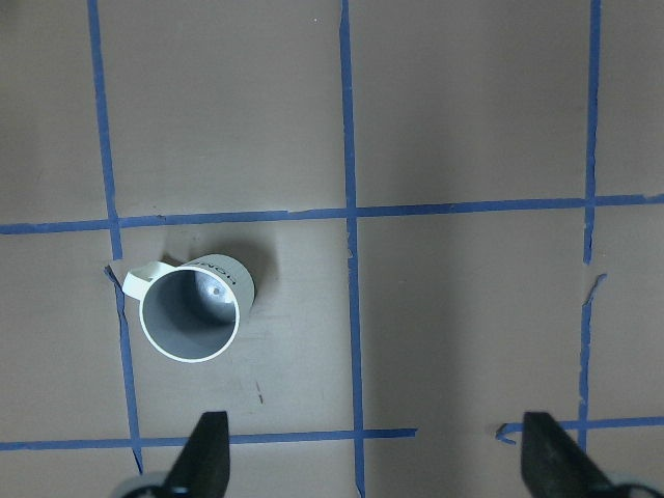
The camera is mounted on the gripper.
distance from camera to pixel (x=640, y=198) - 48.5 cm
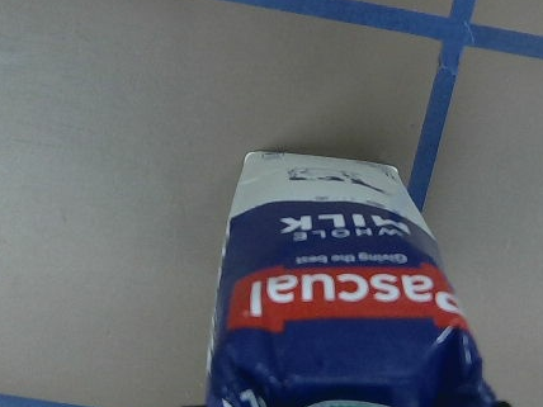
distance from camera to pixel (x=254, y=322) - 12.5 cm
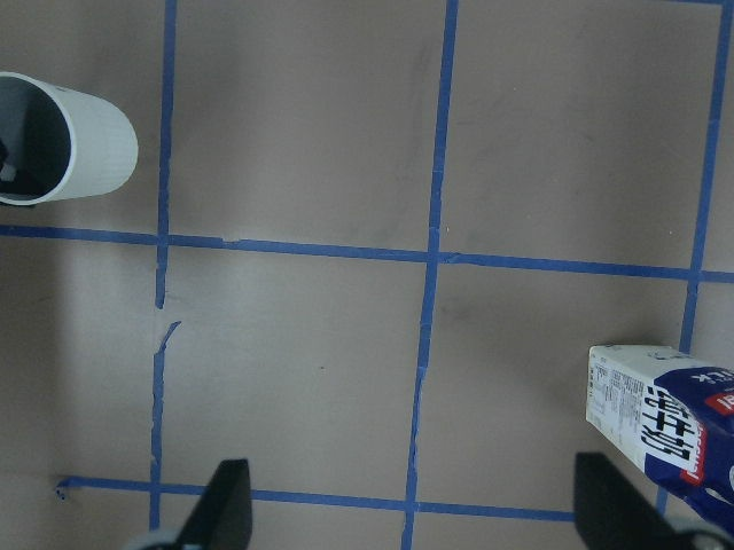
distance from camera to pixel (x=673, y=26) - 45.8 cm
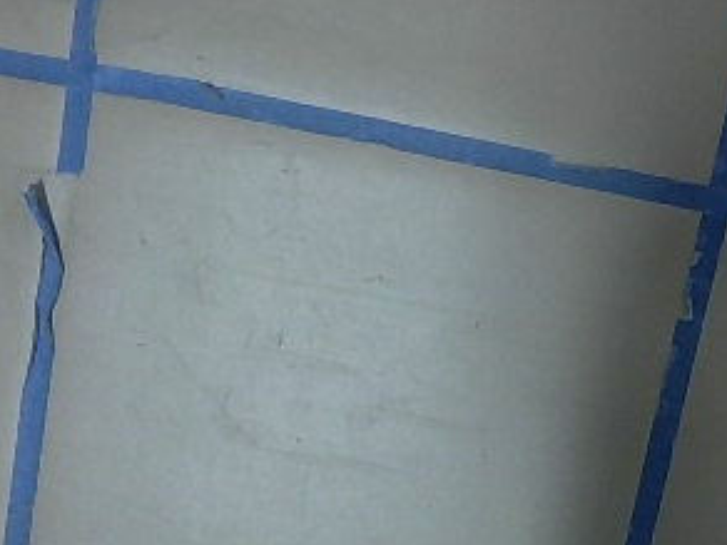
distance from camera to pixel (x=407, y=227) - 43.7 cm
